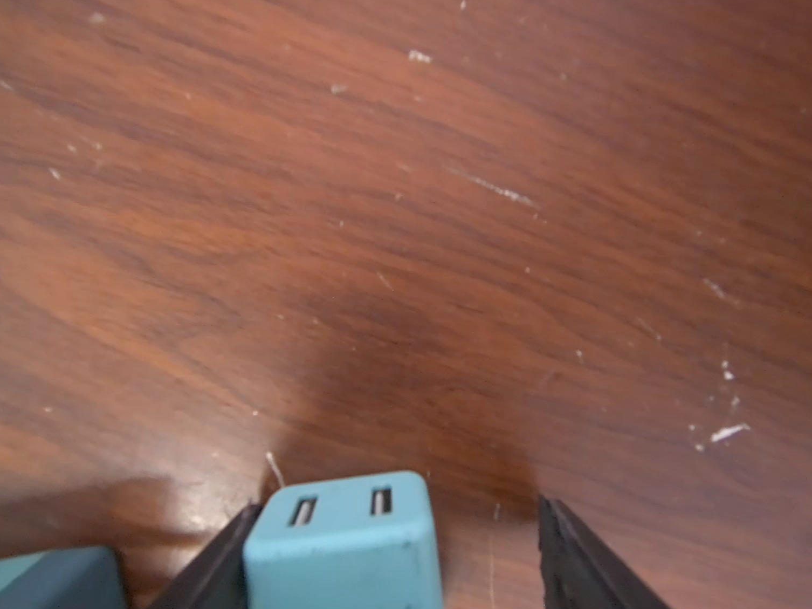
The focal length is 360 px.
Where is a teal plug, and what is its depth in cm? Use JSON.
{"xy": [340, 559], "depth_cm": 6.8}
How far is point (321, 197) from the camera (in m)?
0.086
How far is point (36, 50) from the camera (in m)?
0.082
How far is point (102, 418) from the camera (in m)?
0.090
